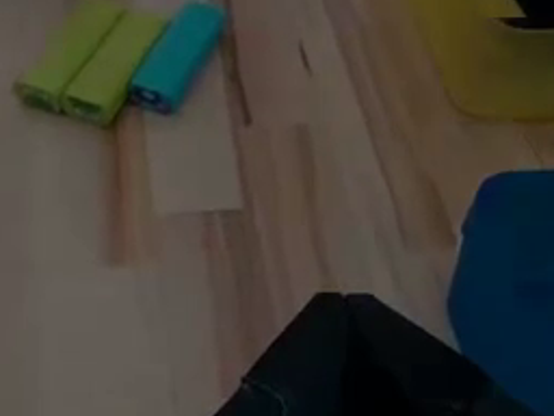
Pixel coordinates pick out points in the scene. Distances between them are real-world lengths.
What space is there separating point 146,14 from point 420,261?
19.8cm

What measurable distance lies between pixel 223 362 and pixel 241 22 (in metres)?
0.210

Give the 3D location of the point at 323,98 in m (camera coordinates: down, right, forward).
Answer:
(-0.058, 0.025, 0.376)

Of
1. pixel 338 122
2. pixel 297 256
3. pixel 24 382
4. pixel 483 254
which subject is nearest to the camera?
pixel 24 382

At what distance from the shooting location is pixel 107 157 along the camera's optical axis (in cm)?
33.7

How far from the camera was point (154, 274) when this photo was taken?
30.2 centimetres

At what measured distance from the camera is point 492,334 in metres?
0.299

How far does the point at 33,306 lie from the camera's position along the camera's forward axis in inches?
11.29

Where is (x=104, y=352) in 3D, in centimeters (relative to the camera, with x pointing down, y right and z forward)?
(5.7, -6.8, 27.8)

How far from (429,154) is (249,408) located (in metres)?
0.306

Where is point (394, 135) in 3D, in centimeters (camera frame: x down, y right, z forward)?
(-3.8, 6.1, 36.5)

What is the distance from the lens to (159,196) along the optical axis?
32.6 cm

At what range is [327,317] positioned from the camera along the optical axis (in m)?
0.095

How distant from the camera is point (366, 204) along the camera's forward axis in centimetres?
33.7

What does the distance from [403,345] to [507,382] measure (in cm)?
22.4

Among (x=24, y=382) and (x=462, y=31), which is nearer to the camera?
(x=24, y=382)

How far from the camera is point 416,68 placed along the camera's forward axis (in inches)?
15.70

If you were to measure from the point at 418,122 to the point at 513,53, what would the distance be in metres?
0.061

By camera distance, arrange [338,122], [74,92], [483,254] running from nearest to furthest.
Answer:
[483,254] < [74,92] < [338,122]

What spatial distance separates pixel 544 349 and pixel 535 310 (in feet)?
0.060

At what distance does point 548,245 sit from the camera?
0.302 meters

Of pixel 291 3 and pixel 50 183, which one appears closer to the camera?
pixel 50 183

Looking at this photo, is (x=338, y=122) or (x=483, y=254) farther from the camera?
(x=338, y=122)
